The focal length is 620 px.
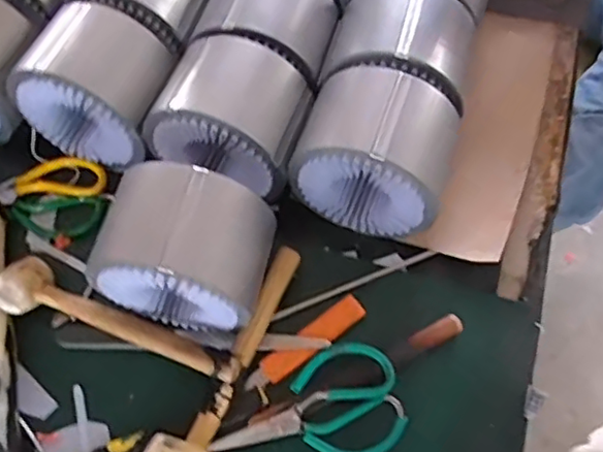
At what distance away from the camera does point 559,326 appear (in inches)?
57.18

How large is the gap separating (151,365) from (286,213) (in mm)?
217

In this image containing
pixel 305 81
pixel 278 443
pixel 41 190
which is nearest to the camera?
pixel 278 443

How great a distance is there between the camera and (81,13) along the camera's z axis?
25.15 inches

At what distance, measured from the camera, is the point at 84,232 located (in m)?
0.71

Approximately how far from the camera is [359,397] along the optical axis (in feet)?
1.96

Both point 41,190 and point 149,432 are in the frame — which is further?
point 41,190

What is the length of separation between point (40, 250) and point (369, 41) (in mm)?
445

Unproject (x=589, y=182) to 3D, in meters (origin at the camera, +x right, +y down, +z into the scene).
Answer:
(0.470, -0.072, 1.009)

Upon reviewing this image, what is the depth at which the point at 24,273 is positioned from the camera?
64.0cm

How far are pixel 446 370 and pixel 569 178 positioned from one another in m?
0.53

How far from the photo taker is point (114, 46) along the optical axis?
63.4 cm

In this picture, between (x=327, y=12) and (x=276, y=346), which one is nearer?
(x=276, y=346)

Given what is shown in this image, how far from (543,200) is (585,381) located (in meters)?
0.85

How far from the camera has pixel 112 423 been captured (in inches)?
24.31

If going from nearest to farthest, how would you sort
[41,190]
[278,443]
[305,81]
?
[278,443] < [305,81] < [41,190]

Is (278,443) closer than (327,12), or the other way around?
(278,443)

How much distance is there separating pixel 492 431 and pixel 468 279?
0.516 feet

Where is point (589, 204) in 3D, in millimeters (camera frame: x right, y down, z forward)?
(482, -36, 1035)

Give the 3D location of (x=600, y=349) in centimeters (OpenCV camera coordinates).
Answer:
(69.5, 28.7, 143.3)

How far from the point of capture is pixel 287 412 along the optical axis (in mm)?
591

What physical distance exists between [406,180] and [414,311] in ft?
0.50

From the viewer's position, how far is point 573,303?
147.6cm
